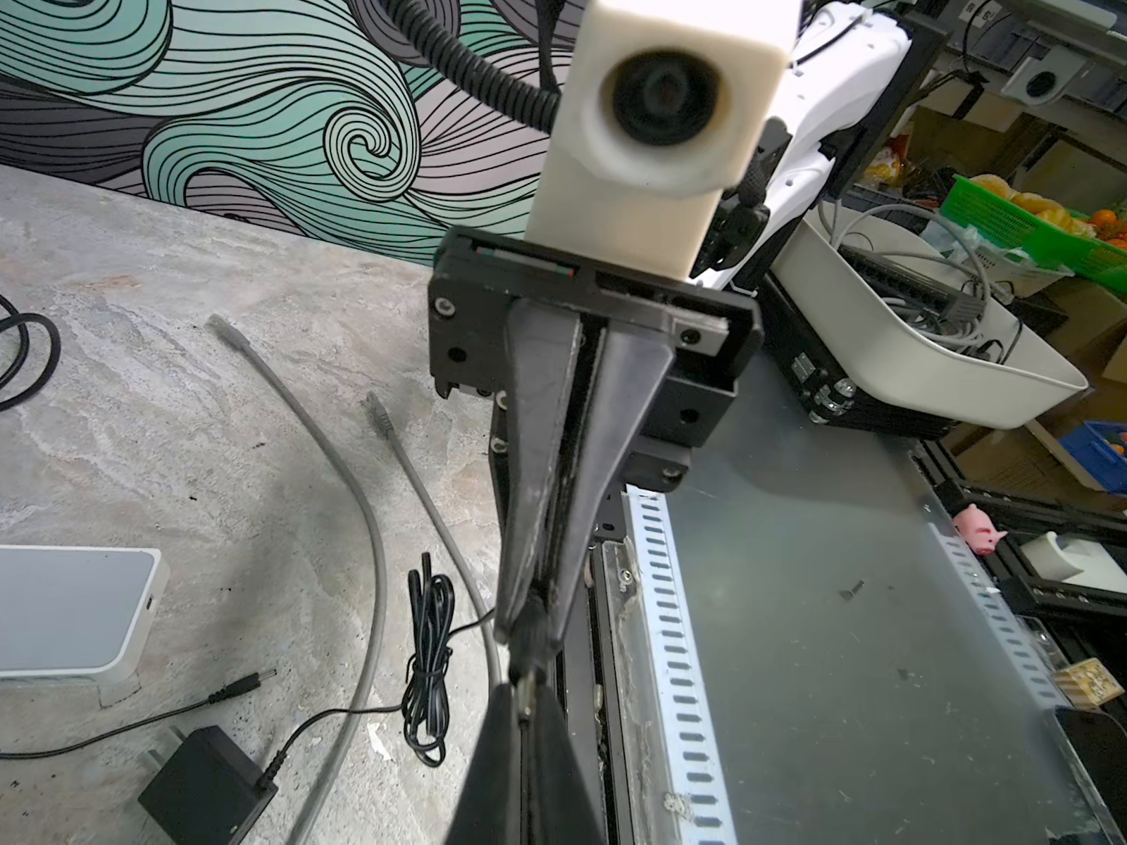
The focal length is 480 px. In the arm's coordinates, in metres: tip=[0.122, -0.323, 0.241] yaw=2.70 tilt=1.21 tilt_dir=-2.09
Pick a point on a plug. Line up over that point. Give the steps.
Plug: pixel (209, 793)
Spot straight below the gripper: (426, 828)
Gap right in the image ≈ -0.111 m
Gap up in the image ≈ 0.011 m
Image right, in the arm's axes = (cos(yaw), sin(yaw)) = (cos(2.70), sin(2.70)) = (-0.904, 0.427)
Image up, in the arm's axes = (-sin(yaw), cos(yaw)) = (-0.427, -0.904)
Move = gap right × image right + gap up × image up = -0.111 × (-0.904, 0.427) + 0.011 × (-0.427, -0.904) = (0.096, -0.057) m
Goal = tip + move = (0.122, -0.323) + (0.096, -0.057) = (0.218, -0.380) m
Distance to move = √(0.096² + (-0.057)²) = 0.112 m
Lined up before moving (within 0.02 m)? 0.112 ≥ 0.02, so no
